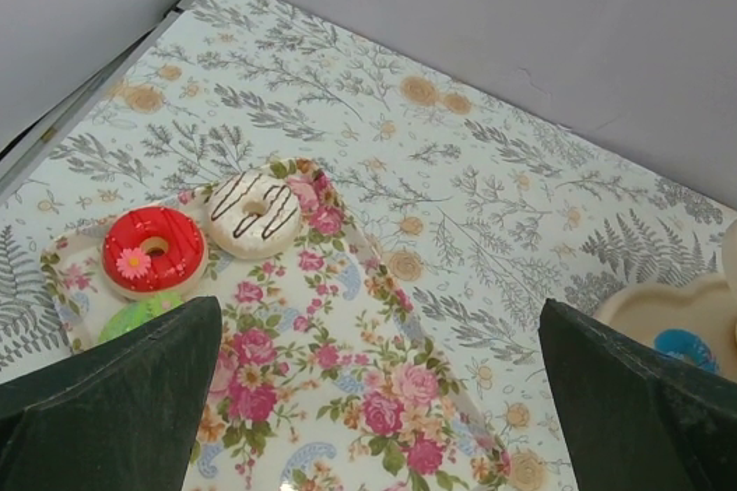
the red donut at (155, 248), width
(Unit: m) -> 0.064 m.
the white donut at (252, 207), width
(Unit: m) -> 0.064 m.
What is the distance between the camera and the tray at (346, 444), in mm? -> 361 mm.
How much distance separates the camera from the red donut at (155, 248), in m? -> 0.367 m.
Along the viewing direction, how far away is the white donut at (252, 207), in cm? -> 40.8 cm.
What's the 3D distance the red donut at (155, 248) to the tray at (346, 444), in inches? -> 7.2 in.
